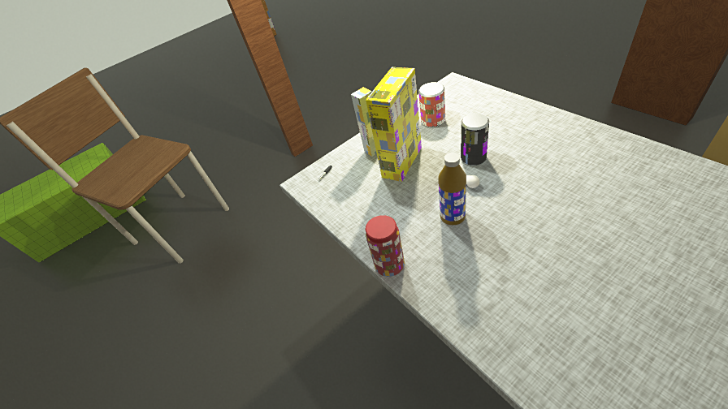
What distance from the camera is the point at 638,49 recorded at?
1.885m

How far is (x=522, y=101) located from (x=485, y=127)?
329 millimetres

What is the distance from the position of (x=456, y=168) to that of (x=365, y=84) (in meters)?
2.254

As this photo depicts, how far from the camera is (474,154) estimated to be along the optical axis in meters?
0.928

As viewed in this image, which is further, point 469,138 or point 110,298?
point 110,298

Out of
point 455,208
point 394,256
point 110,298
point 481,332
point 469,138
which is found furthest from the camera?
point 110,298

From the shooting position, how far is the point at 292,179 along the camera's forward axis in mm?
1058

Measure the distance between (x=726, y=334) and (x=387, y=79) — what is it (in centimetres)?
77.9

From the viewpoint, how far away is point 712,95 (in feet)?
6.681

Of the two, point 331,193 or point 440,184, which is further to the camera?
point 331,193

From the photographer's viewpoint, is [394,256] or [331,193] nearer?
[394,256]

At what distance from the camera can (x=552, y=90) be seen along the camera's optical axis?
91.92 inches

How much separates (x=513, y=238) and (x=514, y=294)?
13.3 cm

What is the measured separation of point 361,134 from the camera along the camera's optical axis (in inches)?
40.52

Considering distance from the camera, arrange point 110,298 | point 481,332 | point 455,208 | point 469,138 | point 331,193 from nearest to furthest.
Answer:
point 481,332, point 455,208, point 469,138, point 331,193, point 110,298

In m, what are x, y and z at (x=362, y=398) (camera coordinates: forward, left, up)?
(1.313, 0.004, -0.696)

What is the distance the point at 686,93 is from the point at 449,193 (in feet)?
6.114

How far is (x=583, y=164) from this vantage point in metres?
0.894

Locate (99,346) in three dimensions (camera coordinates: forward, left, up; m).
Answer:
(1.665, 1.200, -0.644)

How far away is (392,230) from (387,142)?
276 mm

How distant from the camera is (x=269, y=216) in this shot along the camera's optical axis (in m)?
2.034

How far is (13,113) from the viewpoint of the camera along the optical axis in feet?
4.924

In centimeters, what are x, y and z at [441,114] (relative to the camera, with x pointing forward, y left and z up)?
(107.5, -22.7, 26.3)
